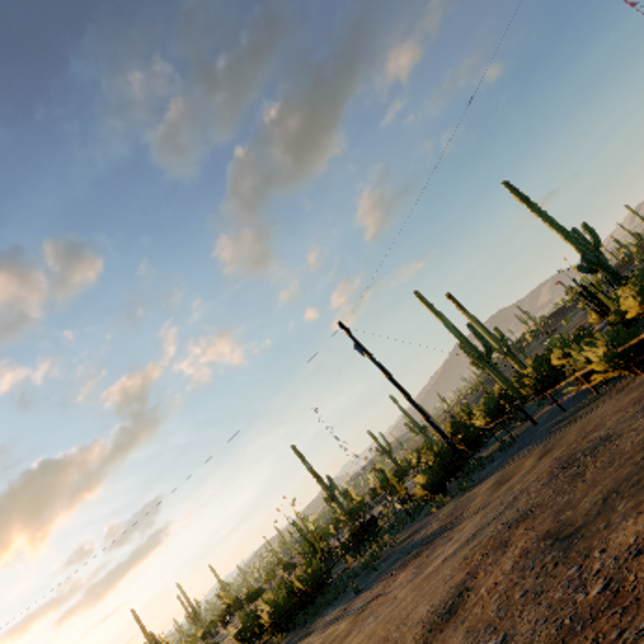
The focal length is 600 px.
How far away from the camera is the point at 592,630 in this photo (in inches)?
222

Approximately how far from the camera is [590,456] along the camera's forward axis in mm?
12215

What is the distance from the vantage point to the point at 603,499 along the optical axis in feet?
28.6

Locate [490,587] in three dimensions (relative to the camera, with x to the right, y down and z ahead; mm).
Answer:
(2300, 3682, 9025)

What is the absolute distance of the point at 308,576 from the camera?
25697mm

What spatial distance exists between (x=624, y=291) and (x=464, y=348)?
1011 centimetres

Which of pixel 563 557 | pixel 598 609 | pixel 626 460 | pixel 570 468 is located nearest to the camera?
pixel 598 609

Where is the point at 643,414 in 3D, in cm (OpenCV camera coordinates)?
(610, 169, 1235)

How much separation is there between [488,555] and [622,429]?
394cm

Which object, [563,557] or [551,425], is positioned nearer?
[563,557]

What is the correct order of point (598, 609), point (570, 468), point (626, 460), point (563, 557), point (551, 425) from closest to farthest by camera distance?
1. point (598, 609)
2. point (563, 557)
3. point (626, 460)
4. point (570, 468)
5. point (551, 425)

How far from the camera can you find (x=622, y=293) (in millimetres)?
28659

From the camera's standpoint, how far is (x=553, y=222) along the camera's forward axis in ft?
104

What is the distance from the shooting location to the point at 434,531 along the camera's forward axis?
19.8 meters

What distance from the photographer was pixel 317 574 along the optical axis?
996 inches

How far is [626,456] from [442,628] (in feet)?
12.7

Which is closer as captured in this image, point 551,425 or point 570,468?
point 570,468

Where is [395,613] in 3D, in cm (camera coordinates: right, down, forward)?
(136, 572, 1260)

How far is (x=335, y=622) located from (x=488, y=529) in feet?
24.9

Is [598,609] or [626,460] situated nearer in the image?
[598,609]

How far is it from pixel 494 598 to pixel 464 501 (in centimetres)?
1274

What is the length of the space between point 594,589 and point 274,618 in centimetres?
2128

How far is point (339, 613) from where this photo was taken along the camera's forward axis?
767 inches
